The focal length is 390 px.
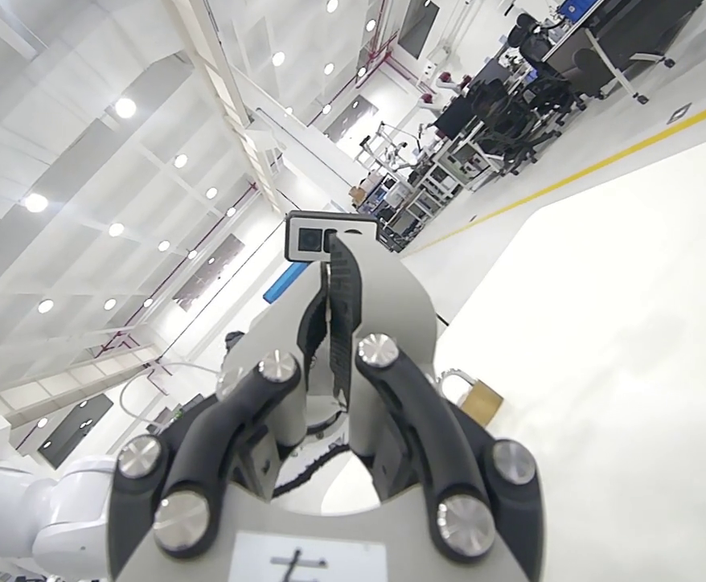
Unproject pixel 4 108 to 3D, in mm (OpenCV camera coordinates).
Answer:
(-2646, -1387, 2461)

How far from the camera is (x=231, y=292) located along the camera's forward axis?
21.981 ft

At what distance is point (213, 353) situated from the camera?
21.801 ft

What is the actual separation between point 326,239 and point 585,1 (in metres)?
3.130

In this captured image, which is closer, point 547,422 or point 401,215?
point 547,422

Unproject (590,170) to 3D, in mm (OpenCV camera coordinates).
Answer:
(1596, -816, 2640)

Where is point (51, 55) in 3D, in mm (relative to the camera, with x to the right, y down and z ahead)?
(-2311, -1810, 2505)

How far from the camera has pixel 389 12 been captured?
6043mm

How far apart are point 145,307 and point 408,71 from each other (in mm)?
6261

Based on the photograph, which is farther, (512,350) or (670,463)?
(512,350)

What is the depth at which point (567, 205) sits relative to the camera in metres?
0.567

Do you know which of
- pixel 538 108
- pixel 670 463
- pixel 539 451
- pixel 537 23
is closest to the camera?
pixel 670 463

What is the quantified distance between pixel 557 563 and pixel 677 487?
0.080m

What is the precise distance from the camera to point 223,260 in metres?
6.789

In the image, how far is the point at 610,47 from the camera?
8.450ft

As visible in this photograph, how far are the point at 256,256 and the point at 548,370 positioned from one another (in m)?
6.675

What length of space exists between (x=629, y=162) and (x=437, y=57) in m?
5.092

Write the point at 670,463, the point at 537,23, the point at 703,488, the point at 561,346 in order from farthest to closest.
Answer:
the point at 537,23 → the point at 561,346 → the point at 670,463 → the point at 703,488

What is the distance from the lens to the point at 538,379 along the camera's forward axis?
14.68 inches

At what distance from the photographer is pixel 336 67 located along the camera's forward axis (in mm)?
6245

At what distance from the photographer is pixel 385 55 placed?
21.028 ft

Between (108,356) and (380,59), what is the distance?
700.8 cm

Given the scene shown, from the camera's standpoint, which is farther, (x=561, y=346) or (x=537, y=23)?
(x=537, y=23)
